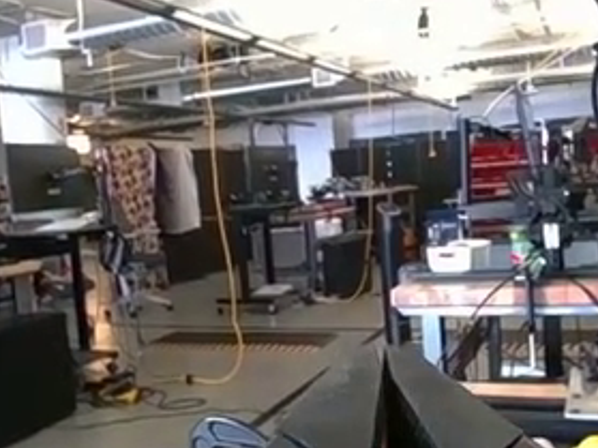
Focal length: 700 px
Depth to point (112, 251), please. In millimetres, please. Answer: Approximately 4732mm.
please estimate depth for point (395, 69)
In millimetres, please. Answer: 5381mm.
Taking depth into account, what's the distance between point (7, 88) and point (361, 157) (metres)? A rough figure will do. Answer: 2.68m
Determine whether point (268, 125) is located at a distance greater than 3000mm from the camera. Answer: yes
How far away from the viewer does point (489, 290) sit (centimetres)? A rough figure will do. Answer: Somewhere near 184cm.
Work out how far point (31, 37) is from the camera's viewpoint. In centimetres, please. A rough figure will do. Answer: The depth is 524cm.
